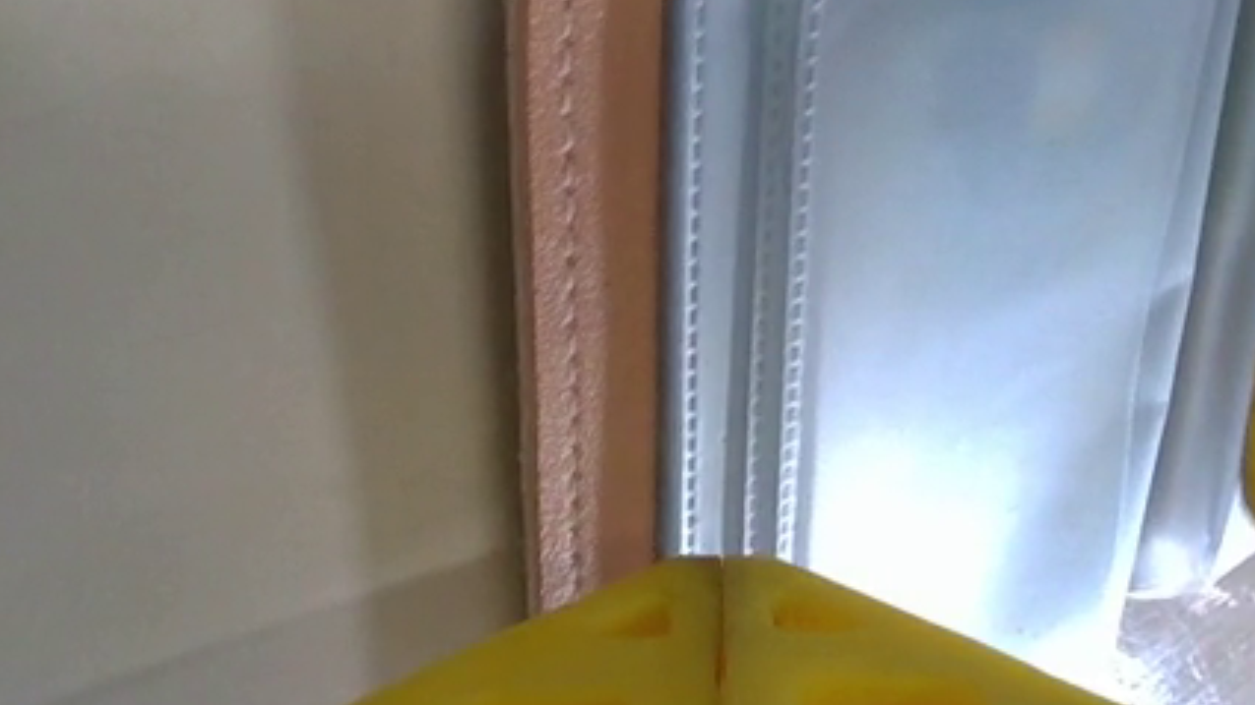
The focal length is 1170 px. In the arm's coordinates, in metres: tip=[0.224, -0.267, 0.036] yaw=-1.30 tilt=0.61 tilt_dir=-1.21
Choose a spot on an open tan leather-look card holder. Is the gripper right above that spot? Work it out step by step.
Open tan leather-look card holder: pixel (597, 249)
Going straight down, the gripper lands at: (634, 526)
Error right in the image ≈ -0.001 m
Error up in the image ≈ 0.028 m
Image right, in the arm's axes = (cos(yaw), sin(yaw)) = (cos(-1.30), sin(-1.30)) = (0.267, -0.964)
Image up, in the arm's axes = (-sin(yaw), cos(yaw)) = (0.964, 0.267)
Move = error right * image right + error up * image up = -0.001 * (0.267, -0.964) + 0.028 * (0.964, 0.267) = (0.027, 0.008) m
New position = tip + move = (0.224, -0.267) + (0.027, 0.008) = (0.251, -0.259) m
Length of the move = sqrt(0.027^2 + 0.008^2) = 0.028 m
Lined up (within 0.02 m)? 0.028 >= 0.02, so no
